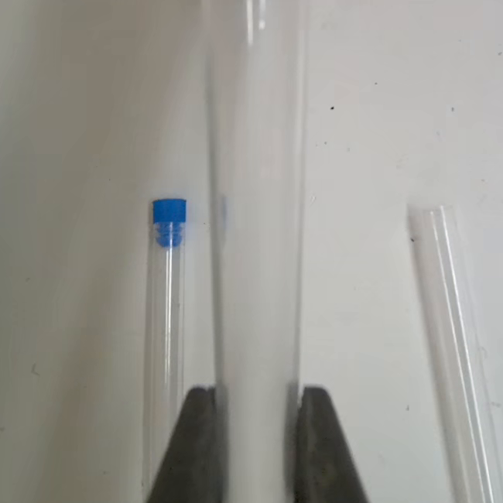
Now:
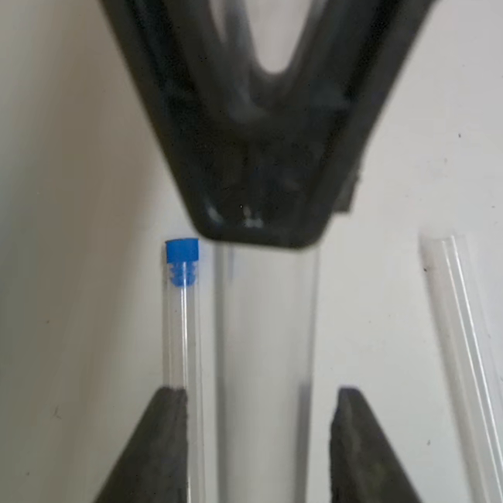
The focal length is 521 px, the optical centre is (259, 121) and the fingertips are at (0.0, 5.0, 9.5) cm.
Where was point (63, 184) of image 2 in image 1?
[50, 142]
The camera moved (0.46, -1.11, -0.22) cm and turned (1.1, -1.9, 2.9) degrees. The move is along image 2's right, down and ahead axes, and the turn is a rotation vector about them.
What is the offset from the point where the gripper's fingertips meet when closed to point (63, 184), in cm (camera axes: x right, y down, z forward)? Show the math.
In image 1: (50, 142)
Lens distortion: small, but non-square pixels can throw off triangulation
Depth ≈ 28.8 cm
Right of the camera ≈ -10.9 cm
Down from the camera ≈ 3.3 cm
Offset = (right, down, depth) − fingertips = (-10.9, 3.3, 28.8) − (0.0, 5.0, 9.5) = (-10.9, -1.7, 19.3) cm
Would the fingertips close on that exact spot? no
